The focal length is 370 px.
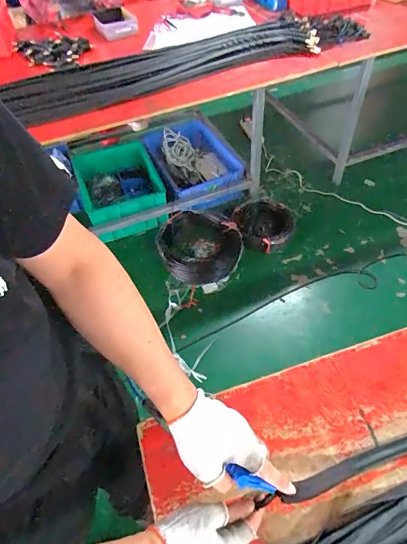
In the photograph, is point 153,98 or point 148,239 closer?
point 153,98

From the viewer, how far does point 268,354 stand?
155.8cm

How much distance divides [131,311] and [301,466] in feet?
1.289

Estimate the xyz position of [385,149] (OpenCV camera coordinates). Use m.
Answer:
(1.041, -0.698, 2.127)

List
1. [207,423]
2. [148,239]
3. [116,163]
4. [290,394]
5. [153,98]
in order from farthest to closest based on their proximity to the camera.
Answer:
[116,163] → [148,239] → [153,98] → [290,394] → [207,423]

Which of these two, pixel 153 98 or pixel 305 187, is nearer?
pixel 153 98

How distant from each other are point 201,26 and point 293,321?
156.9cm

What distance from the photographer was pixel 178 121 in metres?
2.339

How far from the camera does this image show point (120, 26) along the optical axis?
5.934 ft

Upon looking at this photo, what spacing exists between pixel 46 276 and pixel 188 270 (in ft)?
4.327

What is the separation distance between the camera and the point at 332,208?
2011 mm

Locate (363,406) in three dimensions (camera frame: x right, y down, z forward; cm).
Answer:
(28.3, 23.8, 66.0)

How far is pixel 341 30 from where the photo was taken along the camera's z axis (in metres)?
1.685

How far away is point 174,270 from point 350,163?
3.900 ft

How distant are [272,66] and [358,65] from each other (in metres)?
1.157

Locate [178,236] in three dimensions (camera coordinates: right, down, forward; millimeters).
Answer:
(-125, -179, 1886)

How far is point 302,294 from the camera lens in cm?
170.6

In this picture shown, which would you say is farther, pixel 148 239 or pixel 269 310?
pixel 148 239

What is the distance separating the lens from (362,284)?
171.8cm

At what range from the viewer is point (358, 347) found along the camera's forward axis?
727mm

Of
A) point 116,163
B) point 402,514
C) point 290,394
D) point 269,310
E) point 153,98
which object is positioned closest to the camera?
point 402,514

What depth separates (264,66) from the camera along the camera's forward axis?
1.494 m

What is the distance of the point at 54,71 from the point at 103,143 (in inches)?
28.66
